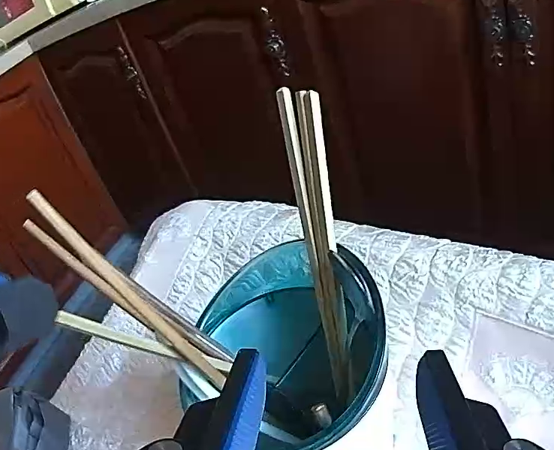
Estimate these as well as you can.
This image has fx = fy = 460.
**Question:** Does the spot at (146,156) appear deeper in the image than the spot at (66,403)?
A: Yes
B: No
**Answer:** A

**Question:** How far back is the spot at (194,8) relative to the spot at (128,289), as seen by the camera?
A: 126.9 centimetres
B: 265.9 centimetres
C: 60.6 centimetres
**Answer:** C

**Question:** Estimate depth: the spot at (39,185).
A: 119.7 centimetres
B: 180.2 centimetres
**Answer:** A

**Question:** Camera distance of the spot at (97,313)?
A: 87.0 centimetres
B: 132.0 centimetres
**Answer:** B

